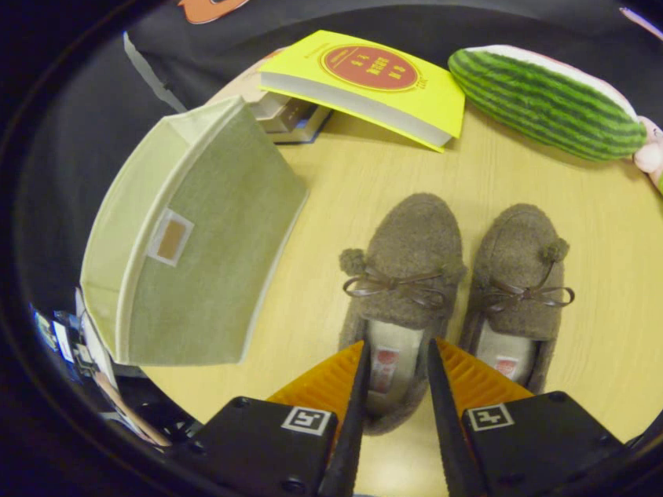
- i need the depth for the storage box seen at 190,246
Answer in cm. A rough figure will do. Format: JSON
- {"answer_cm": 17}
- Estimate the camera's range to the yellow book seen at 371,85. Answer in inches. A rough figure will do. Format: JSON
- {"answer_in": 9}
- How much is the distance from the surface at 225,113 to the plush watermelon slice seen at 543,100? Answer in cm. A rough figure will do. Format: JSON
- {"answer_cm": 33}
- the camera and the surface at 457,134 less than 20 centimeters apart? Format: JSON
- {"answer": false}
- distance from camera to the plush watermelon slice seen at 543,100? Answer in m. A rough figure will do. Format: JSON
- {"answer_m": 0.16}
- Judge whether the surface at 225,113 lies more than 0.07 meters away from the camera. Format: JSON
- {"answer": true}
